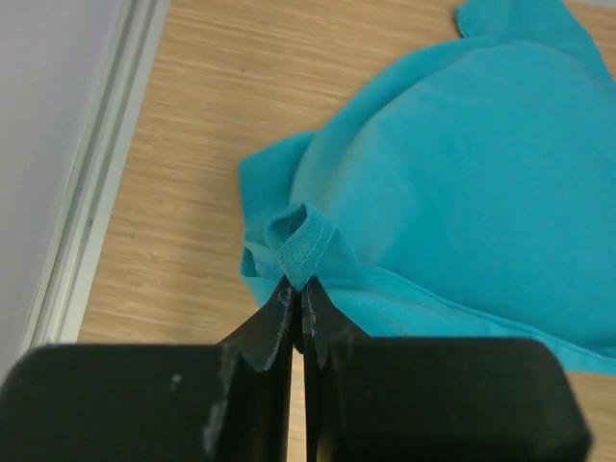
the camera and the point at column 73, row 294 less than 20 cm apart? no
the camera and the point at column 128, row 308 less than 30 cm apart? no
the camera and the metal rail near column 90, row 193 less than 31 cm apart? no
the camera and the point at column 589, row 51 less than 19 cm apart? no
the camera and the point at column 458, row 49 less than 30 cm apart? no
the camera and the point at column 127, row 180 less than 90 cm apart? yes
